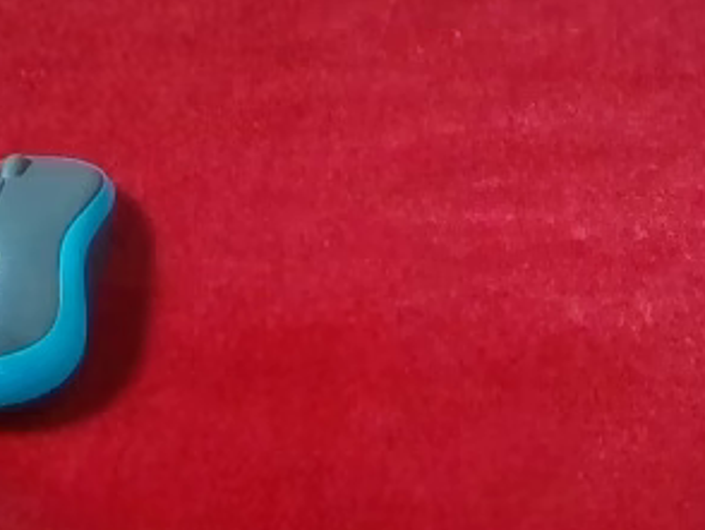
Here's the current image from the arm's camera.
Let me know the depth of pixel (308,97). ~49.9 cm
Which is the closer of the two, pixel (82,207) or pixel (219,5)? pixel (82,207)
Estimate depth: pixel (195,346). ~43.8 cm
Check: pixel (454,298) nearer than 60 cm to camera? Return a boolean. true
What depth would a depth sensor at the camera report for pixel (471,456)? ~40.5 cm
